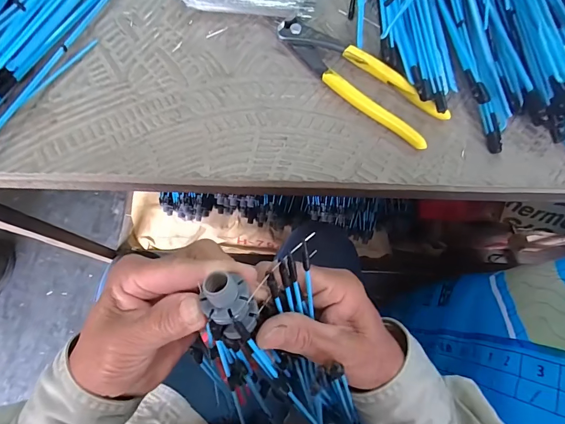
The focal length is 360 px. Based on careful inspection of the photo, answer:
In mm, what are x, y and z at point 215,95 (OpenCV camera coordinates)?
(-59, -103, 322)

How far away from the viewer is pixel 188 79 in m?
0.327

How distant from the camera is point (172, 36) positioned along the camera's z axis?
0.343 m

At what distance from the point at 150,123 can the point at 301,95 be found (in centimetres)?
13.5

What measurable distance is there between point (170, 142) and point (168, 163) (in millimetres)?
20

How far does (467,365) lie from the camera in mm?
587

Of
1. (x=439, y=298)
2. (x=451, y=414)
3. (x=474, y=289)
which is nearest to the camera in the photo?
(x=451, y=414)

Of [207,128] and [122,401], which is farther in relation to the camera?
[207,128]

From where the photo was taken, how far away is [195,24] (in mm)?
346

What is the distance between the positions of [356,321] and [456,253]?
83.3 cm

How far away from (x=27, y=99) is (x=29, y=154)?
2.06 inches

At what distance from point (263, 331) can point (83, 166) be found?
8.54 inches

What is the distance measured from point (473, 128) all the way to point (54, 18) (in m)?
0.381

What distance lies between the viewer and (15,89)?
313mm

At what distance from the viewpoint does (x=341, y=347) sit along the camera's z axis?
206mm

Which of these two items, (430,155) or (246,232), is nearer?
(430,155)

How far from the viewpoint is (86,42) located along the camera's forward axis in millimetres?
335

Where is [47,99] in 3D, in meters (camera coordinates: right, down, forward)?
(-0.206, -0.099, 0.320)

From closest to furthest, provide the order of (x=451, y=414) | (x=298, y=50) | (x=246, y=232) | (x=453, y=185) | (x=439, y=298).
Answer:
(x=451, y=414) < (x=453, y=185) < (x=298, y=50) < (x=439, y=298) < (x=246, y=232)

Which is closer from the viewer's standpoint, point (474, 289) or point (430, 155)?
point (430, 155)

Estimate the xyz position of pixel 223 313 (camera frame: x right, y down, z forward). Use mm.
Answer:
(-27, 47, 170)

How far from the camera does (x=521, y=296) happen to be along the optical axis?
1.699ft

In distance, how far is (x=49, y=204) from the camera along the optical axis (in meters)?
1.074
